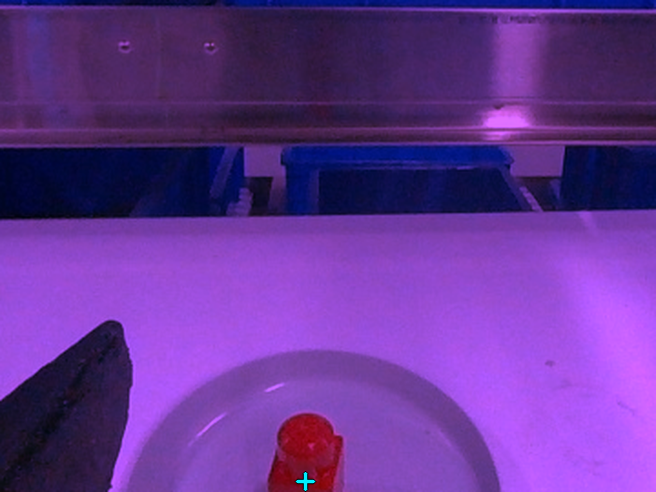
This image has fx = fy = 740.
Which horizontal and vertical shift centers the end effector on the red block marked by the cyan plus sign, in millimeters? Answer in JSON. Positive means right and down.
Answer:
{"right_mm": -41, "down_mm": 210}
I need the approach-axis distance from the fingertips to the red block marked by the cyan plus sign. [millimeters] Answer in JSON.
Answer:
{"answer_mm": 138}
